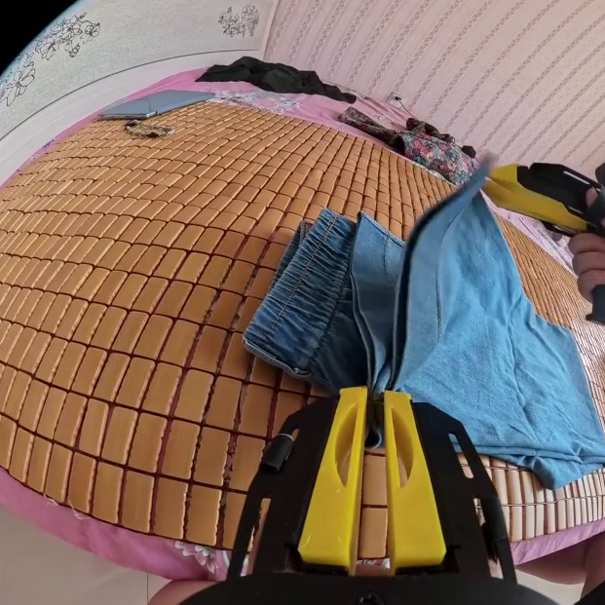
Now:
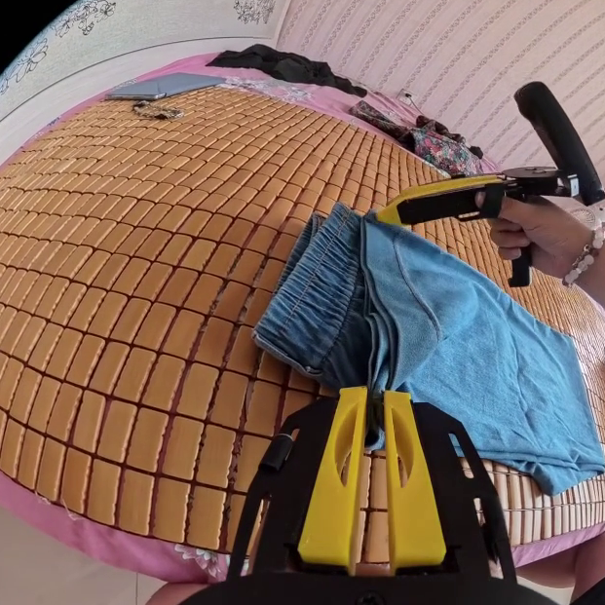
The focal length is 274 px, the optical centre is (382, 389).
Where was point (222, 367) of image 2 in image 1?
[217, 373]
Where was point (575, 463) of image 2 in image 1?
[577, 456]
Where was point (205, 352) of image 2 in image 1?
[200, 359]
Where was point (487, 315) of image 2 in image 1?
[480, 311]
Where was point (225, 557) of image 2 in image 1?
[223, 554]
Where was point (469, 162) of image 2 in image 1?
[459, 161]
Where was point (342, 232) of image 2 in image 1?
[328, 237]
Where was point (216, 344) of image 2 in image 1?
[211, 351]
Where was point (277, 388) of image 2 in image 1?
[269, 390]
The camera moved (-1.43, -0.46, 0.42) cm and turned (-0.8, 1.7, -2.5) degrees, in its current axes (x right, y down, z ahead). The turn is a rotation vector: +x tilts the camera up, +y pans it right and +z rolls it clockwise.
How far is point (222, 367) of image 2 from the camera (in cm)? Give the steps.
In image 1: (217, 373)
Lens distortion: too large to triangulate
Depth by eye ≈ 16.5 cm
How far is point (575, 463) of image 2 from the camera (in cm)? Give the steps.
In image 1: (577, 456)
Lens distortion: too large to triangulate
Depth by eye ≈ 33.8 cm
